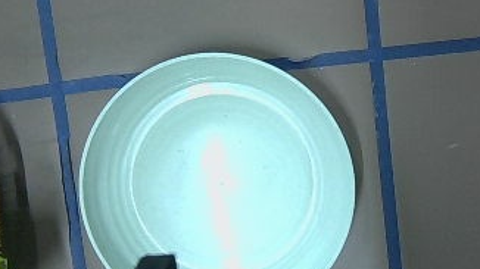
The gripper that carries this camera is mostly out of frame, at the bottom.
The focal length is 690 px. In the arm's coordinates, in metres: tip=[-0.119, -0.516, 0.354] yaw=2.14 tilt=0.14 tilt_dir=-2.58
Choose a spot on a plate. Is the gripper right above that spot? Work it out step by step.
Plate: pixel (217, 165)
Spot straight below the gripper: (362, 123)
Offset right in the image ≈ -0.107 m
Offset up in the image ≈ -0.029 m
Image right, in the arm's axes = (cos(yaw), sin(yaw)) = (cos(2.14), sin(2.14)) = (-0.539, 0.842)
Image up, in the arm's axes = (-sin(yaw), cos(yaw)) = (-0.842, -0.539)
Move = offset right × image right + offset up × image up = -0.107 × (-0.539, 0.842) + (-0.029) × (-0.842, -0.539) = (0.082, -0.074) m
New position = tip + move = (-0.119, -0.516) + (0.082, -0.074) = (-0.037, -0.590) m
Length of the move = √(0.082² + (-0.074)²) = 0.110 m
Lined up (within 0.02 m)? 0.110 ≥ 0.02, so no
